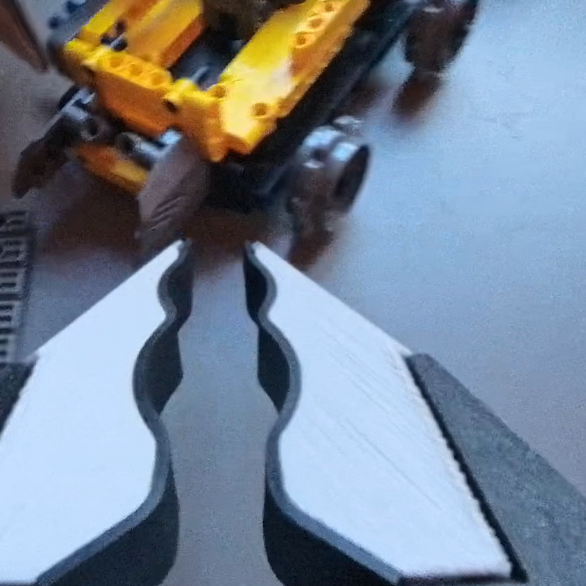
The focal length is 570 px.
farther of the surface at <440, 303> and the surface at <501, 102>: the surface at <501, 102>
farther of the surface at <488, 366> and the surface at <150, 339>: the surface at <488, 366>
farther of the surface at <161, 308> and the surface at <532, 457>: the surface at <161, 308>
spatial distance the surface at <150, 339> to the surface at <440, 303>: 120 mm
